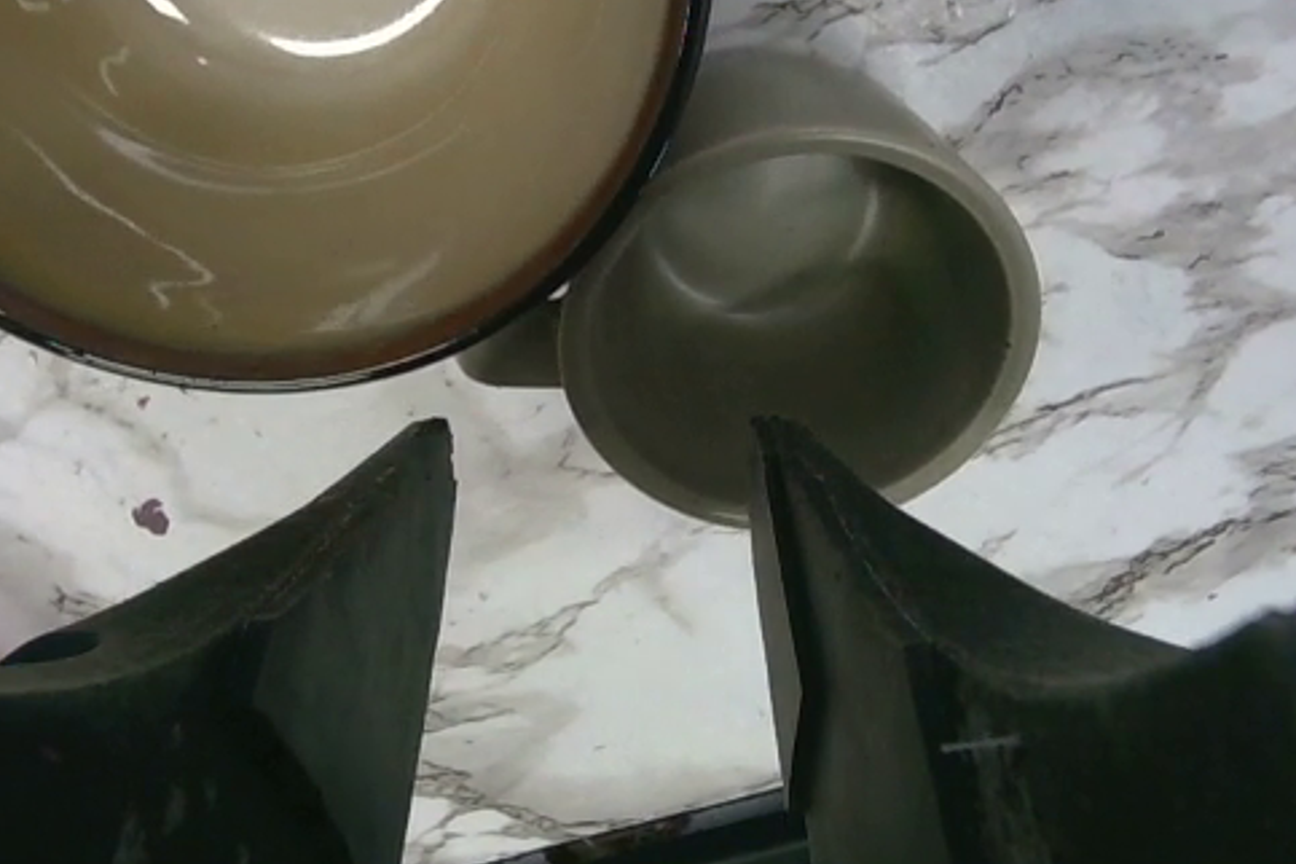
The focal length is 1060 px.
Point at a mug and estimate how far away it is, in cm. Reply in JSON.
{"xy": [814, 269], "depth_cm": 19.3}
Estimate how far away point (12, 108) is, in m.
0.139
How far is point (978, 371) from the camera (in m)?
0.156
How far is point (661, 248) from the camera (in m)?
0.188
